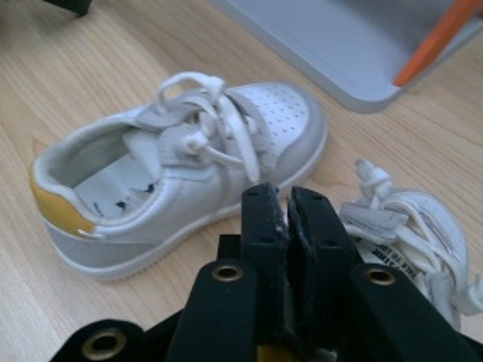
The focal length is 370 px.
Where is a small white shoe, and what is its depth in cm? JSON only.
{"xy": [208, 135], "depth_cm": 15.3}
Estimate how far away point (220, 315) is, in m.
0.062
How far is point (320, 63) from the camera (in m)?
0.257
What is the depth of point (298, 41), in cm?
26.7
